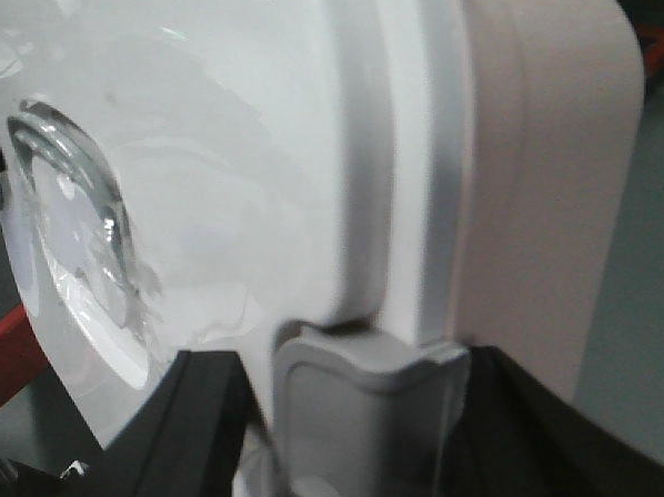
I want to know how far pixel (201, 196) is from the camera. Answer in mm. Roughly 118 mm from the viewpoint.
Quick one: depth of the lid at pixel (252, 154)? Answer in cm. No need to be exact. Approximately 10 cm.
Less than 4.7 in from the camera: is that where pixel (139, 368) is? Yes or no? no
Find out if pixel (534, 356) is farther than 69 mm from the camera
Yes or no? yes
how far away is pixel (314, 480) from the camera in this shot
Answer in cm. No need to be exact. It's about 10 cm away.
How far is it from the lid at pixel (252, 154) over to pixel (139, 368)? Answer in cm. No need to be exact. 16 cm or so.
